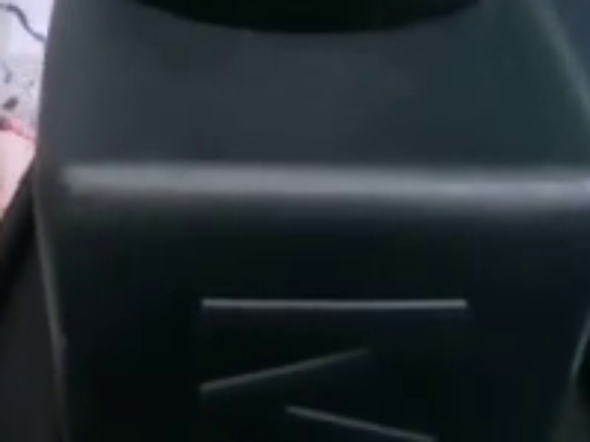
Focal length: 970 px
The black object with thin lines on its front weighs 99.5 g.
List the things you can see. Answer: black object with thin lines, pale speckled background, pinkish patch
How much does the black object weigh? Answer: The black object weighs 99.5 g.
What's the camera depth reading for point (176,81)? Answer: 6.1 cm.
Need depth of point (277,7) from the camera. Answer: 6.4 cm.
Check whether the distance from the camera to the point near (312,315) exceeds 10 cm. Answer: No.
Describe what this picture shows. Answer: A blurry close-up of a smooth black object with a rounded edge and a few thin raised-looking lines on its front fills most of the view, with a bit of a pale, speckled background at the left.
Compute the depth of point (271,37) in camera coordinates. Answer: 6.5 cm.
